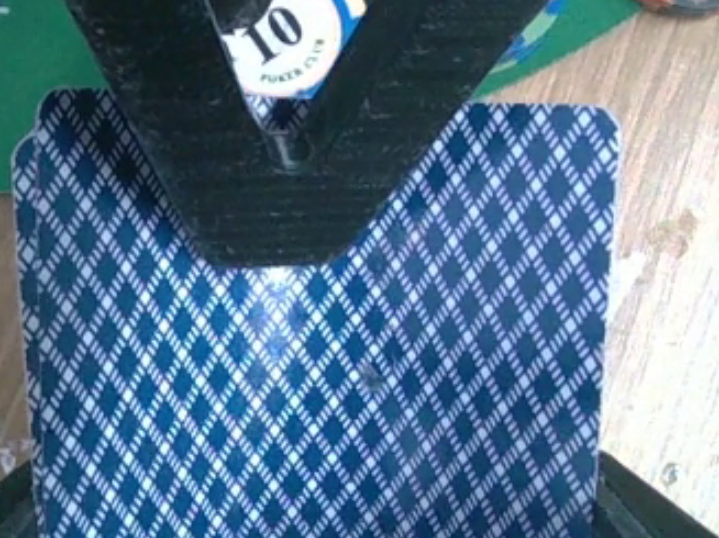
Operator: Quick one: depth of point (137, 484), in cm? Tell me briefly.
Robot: Looking through the camera, point (137, 484) is about 8.1 centimetres away.
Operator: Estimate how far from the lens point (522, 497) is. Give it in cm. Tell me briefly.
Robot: From the viewpoint of this photo, point (522, 497) is 8.3 centimetres away.
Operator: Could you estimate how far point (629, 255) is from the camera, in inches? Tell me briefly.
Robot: The camera sees point (629, 255) at a depth of 7.6 inches.
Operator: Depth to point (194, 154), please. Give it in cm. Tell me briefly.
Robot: Point (194, 154) has a depth from the camera of 6.9 centimetres.
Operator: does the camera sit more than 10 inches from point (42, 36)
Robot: No.
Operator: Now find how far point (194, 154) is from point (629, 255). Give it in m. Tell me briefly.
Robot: The Euclidean distance from point (629, 255) to point (194, 154) measures 0.143 metres.
